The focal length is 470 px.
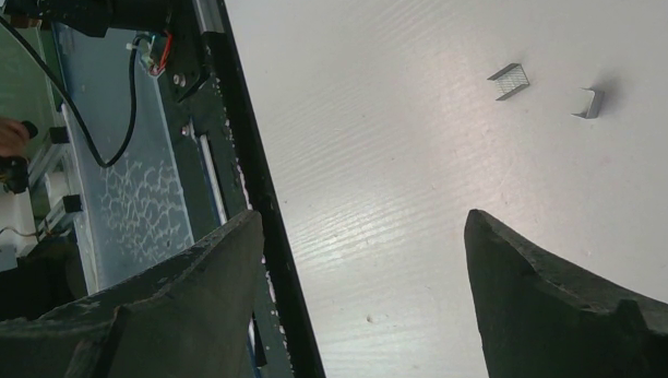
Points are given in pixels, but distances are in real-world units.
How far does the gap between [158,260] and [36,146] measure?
45.4 cm

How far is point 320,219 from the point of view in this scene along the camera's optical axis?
362mm

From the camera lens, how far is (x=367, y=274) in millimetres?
331

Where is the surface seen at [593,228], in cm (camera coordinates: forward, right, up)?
(21.3, 12.2, -1.9)

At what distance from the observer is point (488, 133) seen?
0.247m

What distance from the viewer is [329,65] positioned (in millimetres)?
333

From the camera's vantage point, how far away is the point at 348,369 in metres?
0.360

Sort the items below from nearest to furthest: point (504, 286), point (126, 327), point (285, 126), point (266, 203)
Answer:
point (126, 327)
point (504, 286)
point (285, 126)
point (266, 203)

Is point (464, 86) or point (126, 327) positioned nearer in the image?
point (126, 327)

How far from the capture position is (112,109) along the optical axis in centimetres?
66.0

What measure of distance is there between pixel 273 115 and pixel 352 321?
17.5 cm

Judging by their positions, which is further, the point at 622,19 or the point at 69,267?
the point at 69,267

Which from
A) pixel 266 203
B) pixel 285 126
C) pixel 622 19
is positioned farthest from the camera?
pixel 266 203

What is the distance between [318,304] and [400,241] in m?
0.109

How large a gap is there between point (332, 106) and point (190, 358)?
0.262 m

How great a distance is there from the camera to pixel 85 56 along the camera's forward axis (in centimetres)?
71.9

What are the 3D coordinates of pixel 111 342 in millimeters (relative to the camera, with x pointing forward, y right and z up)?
(63, -29, -20)

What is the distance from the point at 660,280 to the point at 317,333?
10.11 inches

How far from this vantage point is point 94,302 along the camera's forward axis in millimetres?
84

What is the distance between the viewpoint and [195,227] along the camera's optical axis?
0.511 meters

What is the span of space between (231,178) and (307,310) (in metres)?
0.141

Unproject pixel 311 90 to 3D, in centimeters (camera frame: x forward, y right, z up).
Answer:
(35.0, -1.6, 7.4)

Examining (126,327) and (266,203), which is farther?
(266,203)
